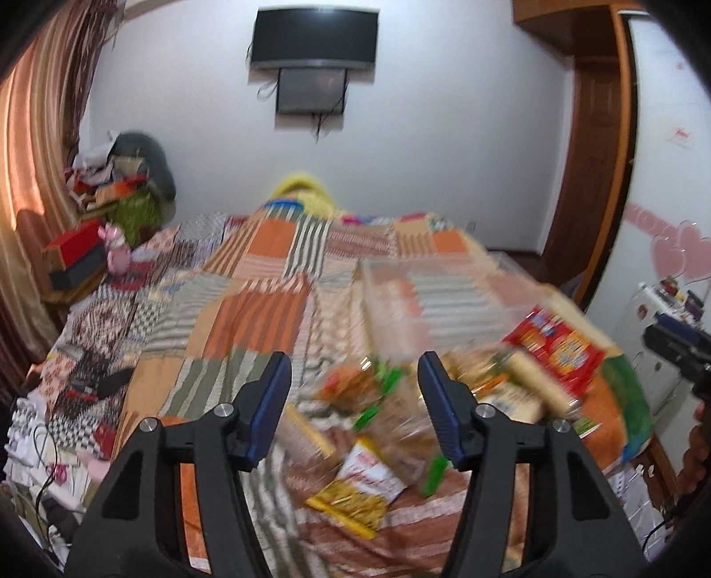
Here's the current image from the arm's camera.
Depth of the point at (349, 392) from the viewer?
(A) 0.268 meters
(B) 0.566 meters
(A)
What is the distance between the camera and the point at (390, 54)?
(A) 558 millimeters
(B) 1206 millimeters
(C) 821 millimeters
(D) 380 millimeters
(B)
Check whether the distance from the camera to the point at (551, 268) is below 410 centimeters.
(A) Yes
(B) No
(A)
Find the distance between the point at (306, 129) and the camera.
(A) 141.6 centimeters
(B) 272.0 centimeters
(A)
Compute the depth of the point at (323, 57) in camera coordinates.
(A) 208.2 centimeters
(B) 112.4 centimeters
(B)
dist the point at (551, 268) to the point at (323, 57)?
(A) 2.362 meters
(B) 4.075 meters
(A)
